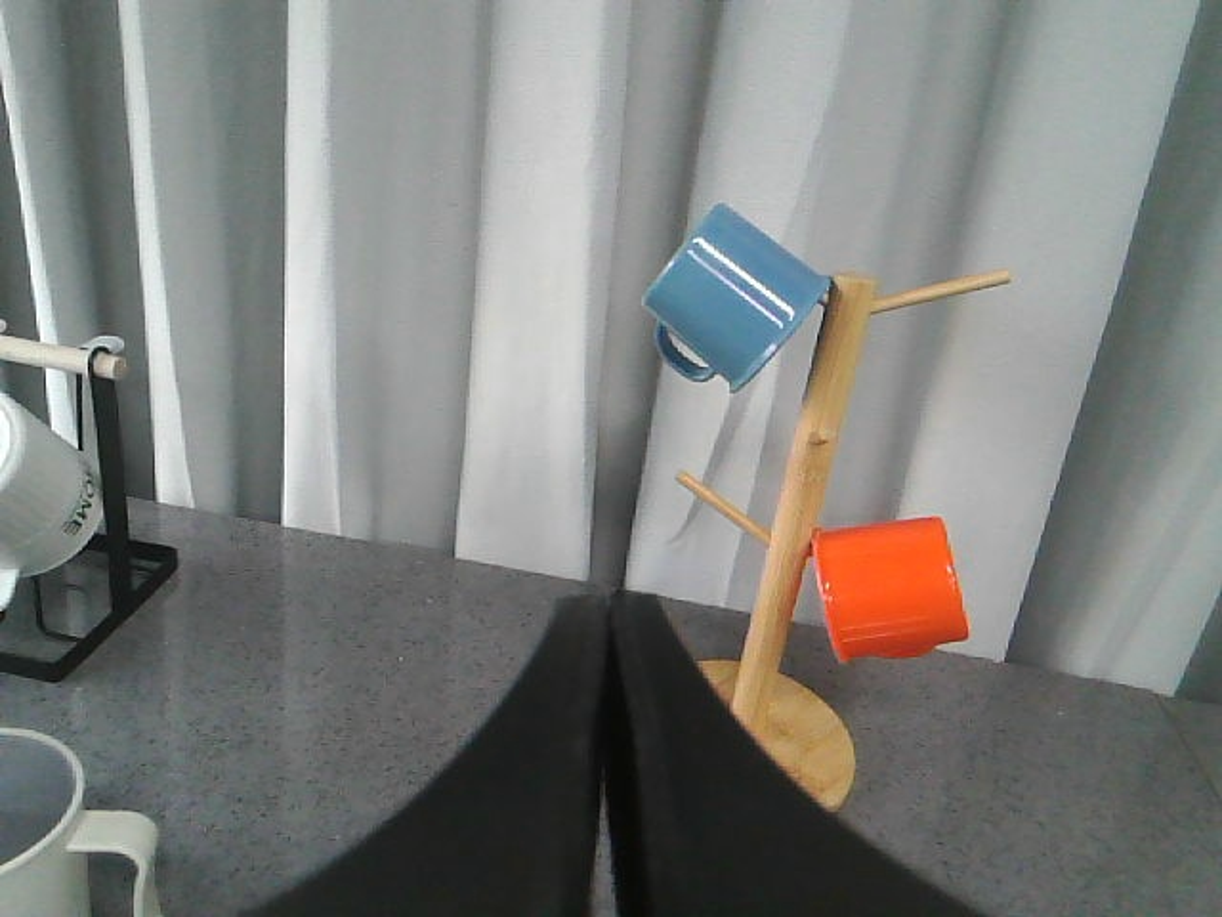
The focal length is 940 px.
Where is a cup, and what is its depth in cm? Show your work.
Location: (732, 295)
Edge pixels: (671, 262), (780, 345)
Span in the image = √((780 - 671)² + (345 - 262)²) = 137 px
Real span ≈ 6.5 cm
Depth = focal length · real span / span in the image = 940 · 6.5 / 137 = 44.6 cm
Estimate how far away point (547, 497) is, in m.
0.69
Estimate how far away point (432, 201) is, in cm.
64.8
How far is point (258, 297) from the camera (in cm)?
69.2
